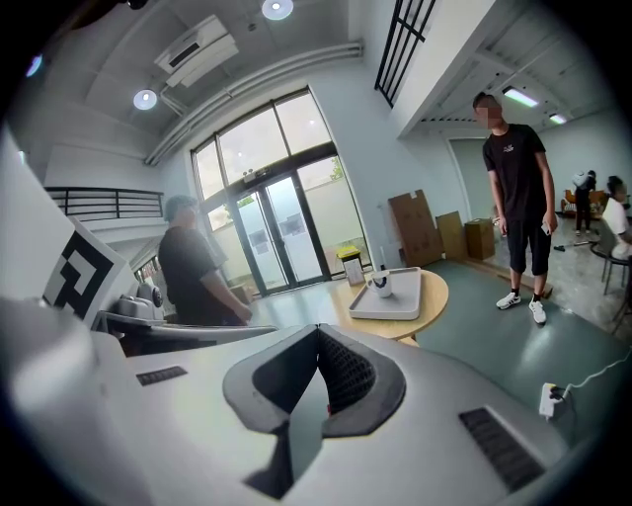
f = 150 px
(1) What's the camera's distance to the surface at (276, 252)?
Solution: approximately 311 centimeters
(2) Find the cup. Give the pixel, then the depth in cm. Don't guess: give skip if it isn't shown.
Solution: (382, 284), 55 centimeters
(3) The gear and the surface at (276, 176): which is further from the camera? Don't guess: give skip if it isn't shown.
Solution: skip
